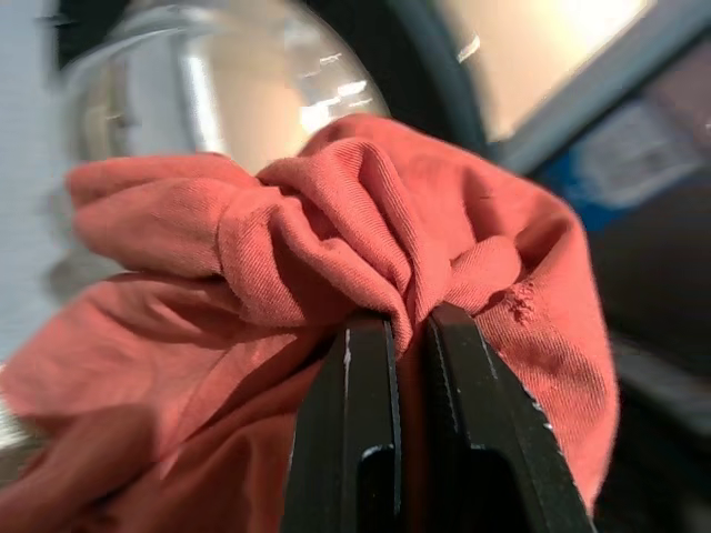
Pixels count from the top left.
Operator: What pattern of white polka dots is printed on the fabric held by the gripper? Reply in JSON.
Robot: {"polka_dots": false, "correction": "The fabric has no polka dots; it is a plain solid colour."}
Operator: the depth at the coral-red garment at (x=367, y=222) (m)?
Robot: 0.115 meters.
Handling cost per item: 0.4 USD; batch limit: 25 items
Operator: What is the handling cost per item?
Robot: 0.4 USD per item
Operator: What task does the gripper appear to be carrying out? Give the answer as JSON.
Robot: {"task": "grasping and handling a piece of cloth"}
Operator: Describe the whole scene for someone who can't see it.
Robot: A dark two-fingered gripper pinches a crumpled piece of coral-red fabric, which fills much of the view. Behind it, the background is blurred, with a shiny, rounded transparent or reflective object at the top, a pale surface at the left and darker shapes with a patch of blue at the right.
